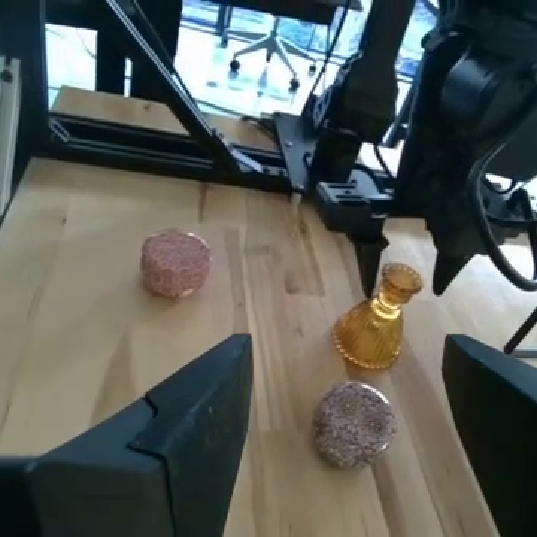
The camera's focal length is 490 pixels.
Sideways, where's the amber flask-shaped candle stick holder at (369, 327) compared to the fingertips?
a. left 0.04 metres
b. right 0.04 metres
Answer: b. right 0.04 metres
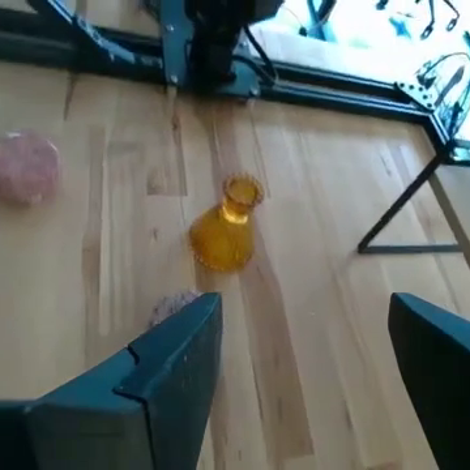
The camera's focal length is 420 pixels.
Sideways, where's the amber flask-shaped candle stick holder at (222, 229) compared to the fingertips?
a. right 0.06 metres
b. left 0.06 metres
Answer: b. left 0.06 metres
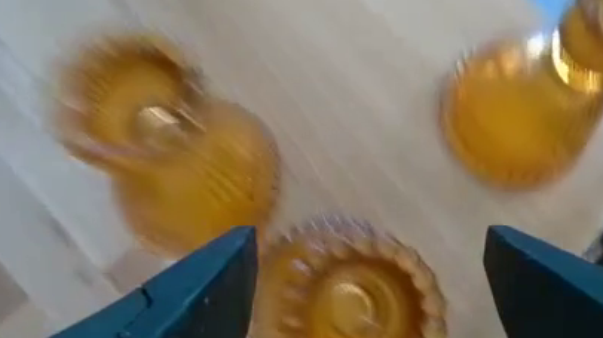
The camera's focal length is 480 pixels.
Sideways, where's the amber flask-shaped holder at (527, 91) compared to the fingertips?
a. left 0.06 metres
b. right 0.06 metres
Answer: b. right 0.06 metres
